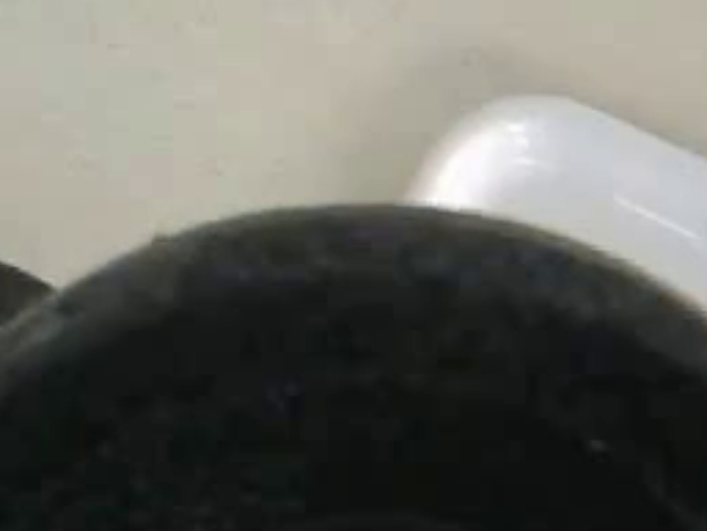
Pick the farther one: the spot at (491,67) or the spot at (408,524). spot at (491,67)
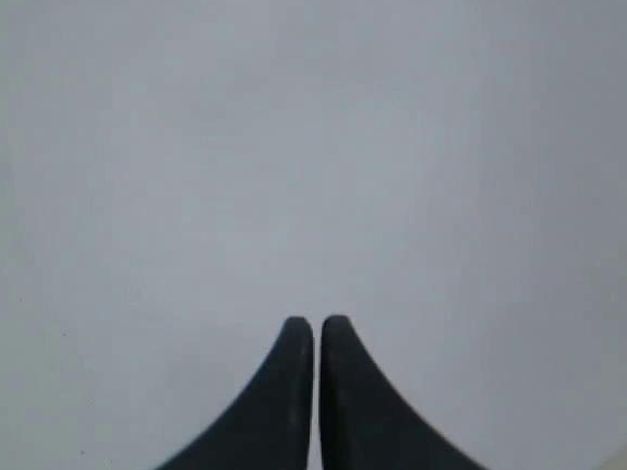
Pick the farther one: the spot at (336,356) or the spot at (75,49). spot at (75,49)
